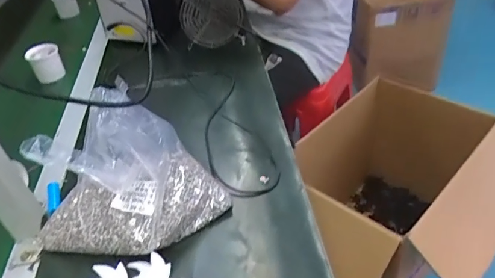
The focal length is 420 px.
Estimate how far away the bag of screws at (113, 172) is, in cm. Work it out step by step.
Endpoints: (21, 146), (231, 206)
True span ≈ 23.0 cm
Span in pixels = √((231 - 21)² + (206 - 146)²) = 218 px
Depth = focal length · true span / span in pixels = 420 · 23.0 / 218 = 44.3 cm
